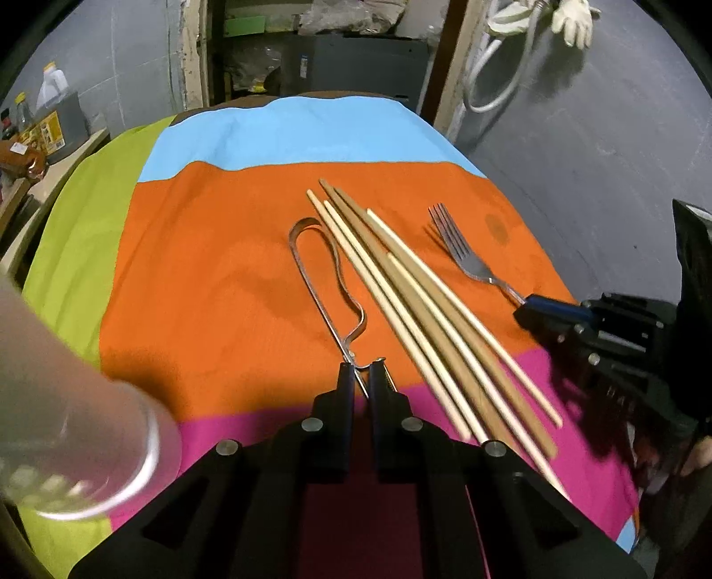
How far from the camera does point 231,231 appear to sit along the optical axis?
0.525 ft

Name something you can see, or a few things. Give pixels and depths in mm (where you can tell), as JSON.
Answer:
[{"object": "striped cloth", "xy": [213, 276], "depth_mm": 141}, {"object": "clear plastic cup", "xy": [80, 427]}, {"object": "fork", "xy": [463, 254], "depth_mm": 183}]

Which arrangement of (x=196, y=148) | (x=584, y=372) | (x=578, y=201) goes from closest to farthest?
(x=584, y=372) → (x=196, y=148) → (x=578, y=201)

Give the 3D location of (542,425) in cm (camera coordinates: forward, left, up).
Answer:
(11.3, -10.1, -6.8)

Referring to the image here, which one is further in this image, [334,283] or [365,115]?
[365,115]

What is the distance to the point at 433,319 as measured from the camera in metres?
0.14

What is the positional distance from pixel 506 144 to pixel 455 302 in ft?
2.58

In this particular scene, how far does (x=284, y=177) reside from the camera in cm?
19.8

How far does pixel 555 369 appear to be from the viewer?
13.9 centimetres

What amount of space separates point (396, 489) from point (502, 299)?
0.14 meters

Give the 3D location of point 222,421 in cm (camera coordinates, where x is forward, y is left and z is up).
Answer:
(10.4, 6.1, -5.5)

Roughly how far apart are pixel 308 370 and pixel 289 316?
0.03 m

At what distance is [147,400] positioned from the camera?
3.49 inches

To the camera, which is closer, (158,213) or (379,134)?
(158,213)

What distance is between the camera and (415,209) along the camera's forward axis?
0.663ft

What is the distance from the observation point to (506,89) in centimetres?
50.8

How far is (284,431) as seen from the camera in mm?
74

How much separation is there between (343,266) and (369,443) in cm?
9.9
